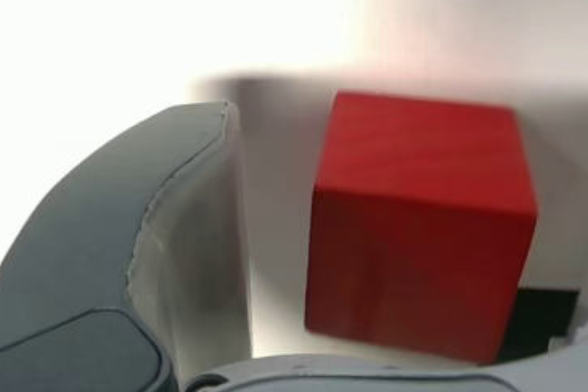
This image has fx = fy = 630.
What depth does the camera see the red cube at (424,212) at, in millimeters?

111 mm

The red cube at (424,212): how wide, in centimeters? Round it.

4 cm

